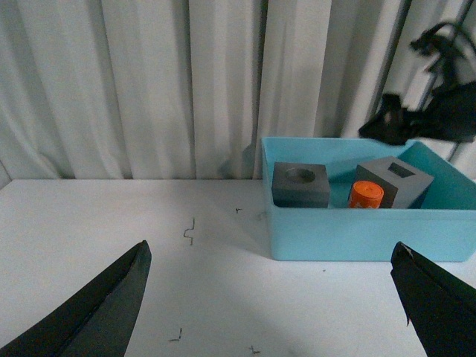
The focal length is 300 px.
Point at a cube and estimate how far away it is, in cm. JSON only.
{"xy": [405, 184], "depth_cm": 46.4}
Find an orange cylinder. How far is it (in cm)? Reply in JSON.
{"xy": [366, 193], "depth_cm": 45.2}
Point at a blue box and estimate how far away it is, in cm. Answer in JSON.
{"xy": [338, 232], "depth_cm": 40.1}
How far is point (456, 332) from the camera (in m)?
0.074
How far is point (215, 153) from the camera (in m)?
0.587
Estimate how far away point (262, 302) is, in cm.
38.3
